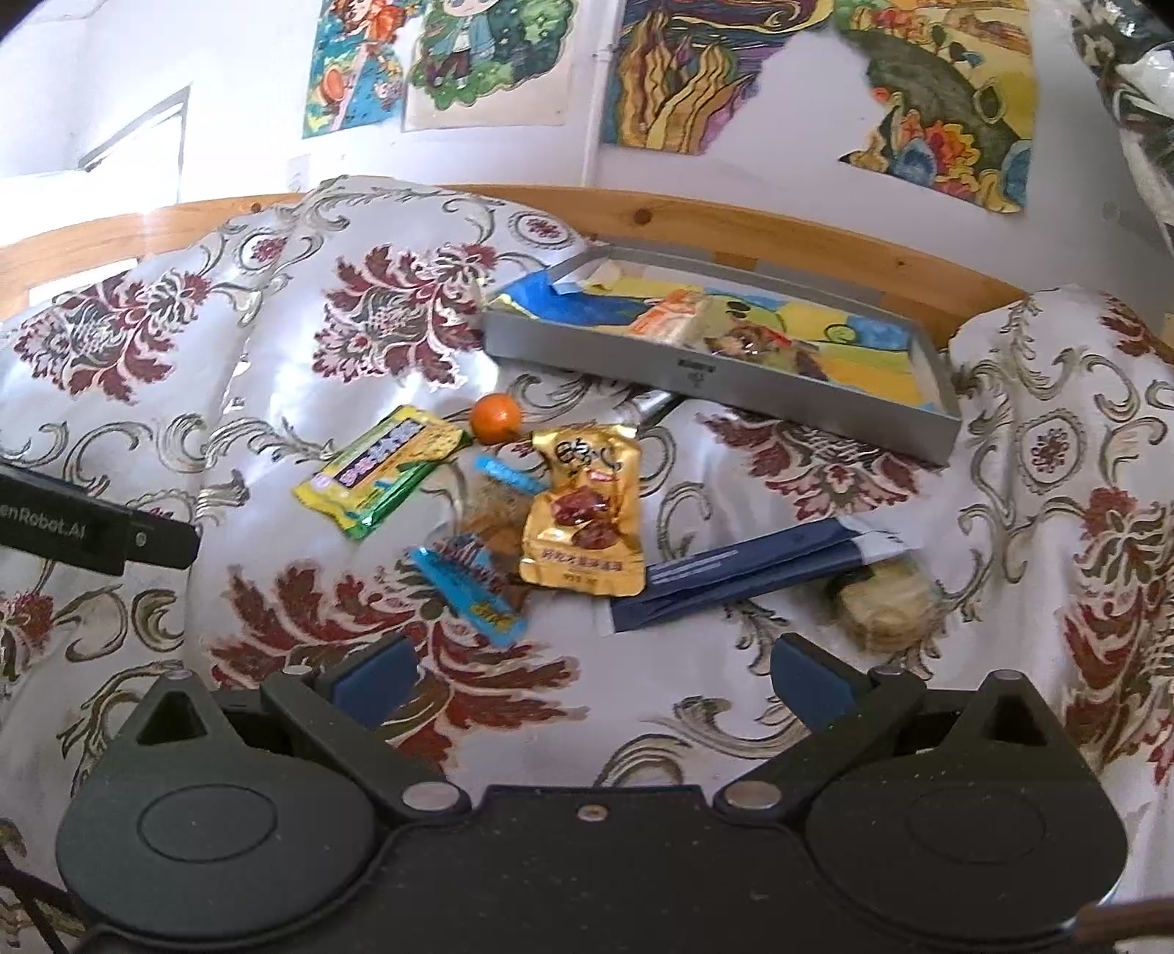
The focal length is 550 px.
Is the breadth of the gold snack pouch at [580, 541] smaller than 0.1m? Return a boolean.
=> true
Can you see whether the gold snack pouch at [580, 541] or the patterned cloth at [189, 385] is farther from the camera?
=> the patterned cloth
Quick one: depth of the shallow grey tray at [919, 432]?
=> 30.6cm
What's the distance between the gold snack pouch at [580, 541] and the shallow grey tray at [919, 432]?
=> 22.7cm
